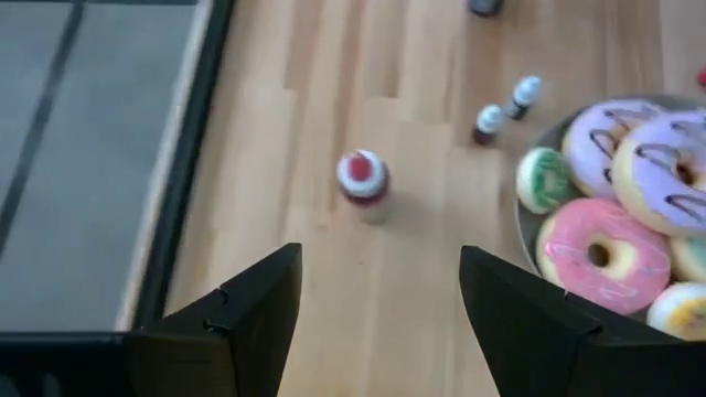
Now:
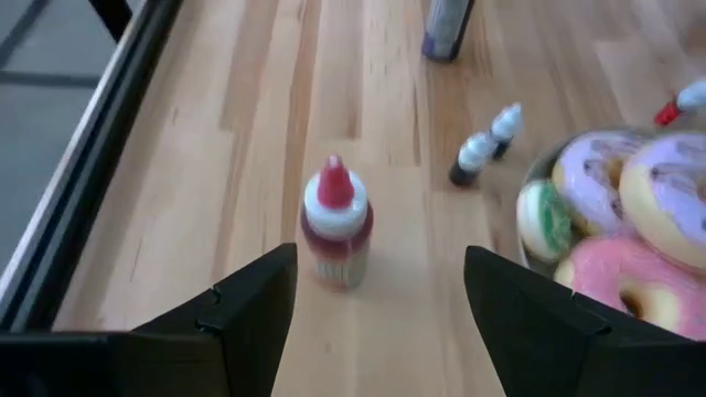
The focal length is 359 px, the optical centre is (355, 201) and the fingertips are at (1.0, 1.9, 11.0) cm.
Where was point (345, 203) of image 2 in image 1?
[367, 177]
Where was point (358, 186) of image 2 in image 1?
[376, 165]
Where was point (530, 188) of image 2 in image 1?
[530, 154]
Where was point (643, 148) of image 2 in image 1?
[640, 126]
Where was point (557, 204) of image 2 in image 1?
[554, 169]
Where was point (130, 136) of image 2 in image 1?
[216, 91]
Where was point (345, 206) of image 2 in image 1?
[367, 179]
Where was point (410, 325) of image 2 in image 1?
[424, 252]
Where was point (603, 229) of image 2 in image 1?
[593, 191]
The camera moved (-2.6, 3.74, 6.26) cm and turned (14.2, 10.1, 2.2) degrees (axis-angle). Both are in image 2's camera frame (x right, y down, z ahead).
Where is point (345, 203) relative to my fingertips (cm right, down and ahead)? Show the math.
Same point in image 1: (367, 177)
Lens distortion: small
With the camera's turn undone = (367, 177) rotated by (-14.2, -10.1, -2.2) degrees = (304, 268)
Disparity in y = 268 - 203 = 65 px
Pixels from centre = 268 - 201 = 67 px
Depth = (focal length * move down - pixels from centre * move ahead) / disparity = (359 * 3.74 - 67 * 6.26) / 65 = (1342.66 - 419.42) / 65 = 923.24 / 65 = 14.2 cm
Right of the camera = (x - centre x) * depth / focal length = (345 - 355) * 14.2 / 359 = -0.4 cm
Down from the camera = (y - centre y) * depth / focal length = (203 - 201) * 14.2 / 359 = 0.1 cm
Offset = (right, down, depth) - fingertips = (-0.4, 0.1, 14.2) - (1.0, 1.9, 11.0) = (-1.4, -1.8, 3.2) cm
Would closing now pinch that exact spot? no
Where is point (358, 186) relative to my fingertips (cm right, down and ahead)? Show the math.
Same point in image 1: (376, 165)
Lens distortion: small
With the camera's turn undone = (376, 165) rotated by (-14.2, -10.1, -2.2) degrees = (312, 255)
Disparity in y = 255 - 186 = 69 px
Pixels from centre = 255 - 201 = 54 px
Depth = (focal length * move down - pixels from centre * move ahead) / disparity = (359 * 3.74 - 54 * 6.26) / 69 = (1342.66 - 338.04) / 69 = 1004.62 / 69 = 14.6 cm
Right of the camera = (x - centre x) * depth / focal length = (358 - 355) * 14.6 / 359 = 0.1 cm
Down from the camera = (y - centre y) * depth / focal length = (186 - 201) * 14.6 / 359 = -0.6 cm
Offset = (right, down, depth) - fingertips = (0.1, -0.6, 14.6) - (1.0, 1.9, 11.0) = (-0.9, -2.5, 3.6) cm
Would closing now pinch that exact spot? no
